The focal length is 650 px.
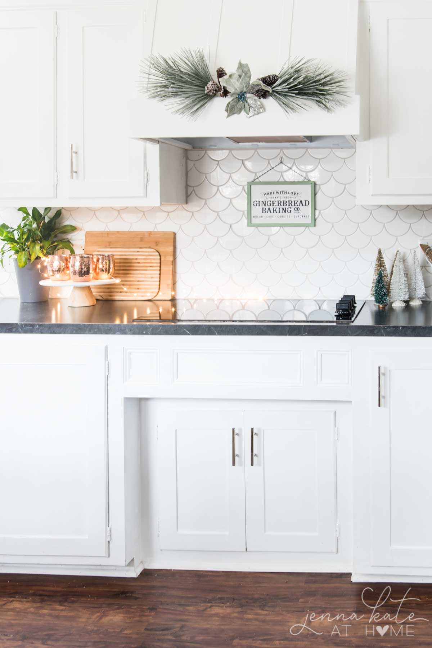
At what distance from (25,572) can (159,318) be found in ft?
3.74

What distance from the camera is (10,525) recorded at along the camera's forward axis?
8.29ft

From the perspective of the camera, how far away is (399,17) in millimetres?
2531

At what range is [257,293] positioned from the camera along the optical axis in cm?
309

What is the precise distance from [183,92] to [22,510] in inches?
66.4

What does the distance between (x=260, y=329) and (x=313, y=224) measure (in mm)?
878

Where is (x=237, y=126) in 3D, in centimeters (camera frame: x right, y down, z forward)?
(8, -71, 236)

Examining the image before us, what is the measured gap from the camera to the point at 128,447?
2469 mm

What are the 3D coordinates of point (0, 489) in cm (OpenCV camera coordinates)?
(-83, 64, 252)

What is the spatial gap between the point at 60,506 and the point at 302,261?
1511 mm

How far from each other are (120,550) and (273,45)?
1965 mm

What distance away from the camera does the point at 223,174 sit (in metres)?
3.05

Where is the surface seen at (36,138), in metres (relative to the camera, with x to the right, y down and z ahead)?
(-0.76, -0.78, 2.76)

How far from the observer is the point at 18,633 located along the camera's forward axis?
216cm

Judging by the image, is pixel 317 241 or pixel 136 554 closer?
pixel 136 554

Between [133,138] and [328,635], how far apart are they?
1.89m

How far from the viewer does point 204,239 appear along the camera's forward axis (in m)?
3.10

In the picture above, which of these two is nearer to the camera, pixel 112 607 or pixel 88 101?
pixel 112 607

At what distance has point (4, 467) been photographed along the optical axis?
8.24ft

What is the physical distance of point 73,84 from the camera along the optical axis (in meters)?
2.71

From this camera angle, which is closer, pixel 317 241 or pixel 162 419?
pixel 162 419
